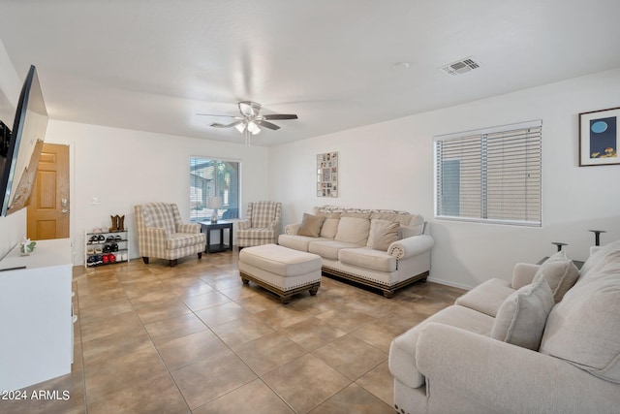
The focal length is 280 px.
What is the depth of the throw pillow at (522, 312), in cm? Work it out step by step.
Edge pixels: (540, 274), (514, 345)
Actual size: about 33.5 cm
Apparent size = sqrt((540 - 514)^2 + (345 - 274)^2) = 76 px
Distance = focal length * actual size / apparent size = 280 * 33.5 / 76 = 123.4 cm
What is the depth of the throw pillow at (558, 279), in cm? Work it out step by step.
Edge pixels: (533, 280), (564, 251)
Actual size: about 26.1 cm
Apparent size = sqrt((564 - 533)^2 + (280 - 251)^2) = 42 px
Distance = focal length * actual size / apparent size = 280 * 26.1 / 42 = 174.0 cm
